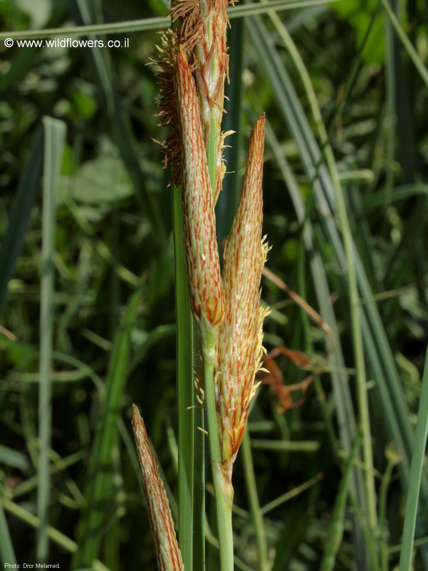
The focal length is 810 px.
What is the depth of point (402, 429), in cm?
14.6
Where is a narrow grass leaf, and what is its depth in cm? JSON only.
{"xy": [46, 319], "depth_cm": 13.7}
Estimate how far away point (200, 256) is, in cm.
7.2
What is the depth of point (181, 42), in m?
0.072
